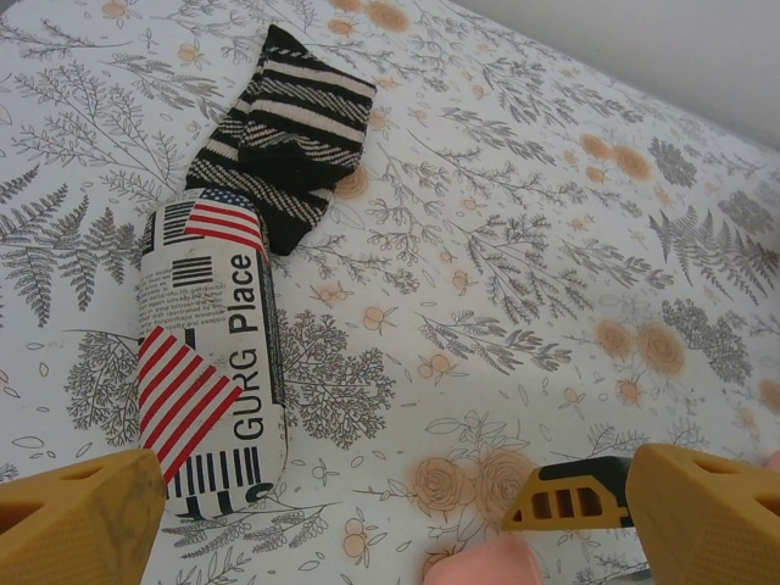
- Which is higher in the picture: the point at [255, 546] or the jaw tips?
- In the picture, the jaw tips appear higher than the point at [255, 546].
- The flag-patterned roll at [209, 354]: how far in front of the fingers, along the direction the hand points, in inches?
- I'd say 4.3 in.
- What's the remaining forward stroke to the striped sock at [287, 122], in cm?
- Around 26.2 cm forward.
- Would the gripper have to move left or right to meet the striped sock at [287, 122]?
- Left.
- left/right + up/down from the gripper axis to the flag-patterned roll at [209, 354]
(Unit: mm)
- You'd move 81 mm to the left and 44 mm down.
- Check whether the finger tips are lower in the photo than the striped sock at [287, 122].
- Yes.
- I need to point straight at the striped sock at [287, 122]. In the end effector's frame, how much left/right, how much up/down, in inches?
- To center the striped sock at [287, 122] on the tool axis, the gripper moves 2.7 in to the left and 1.5 in up.
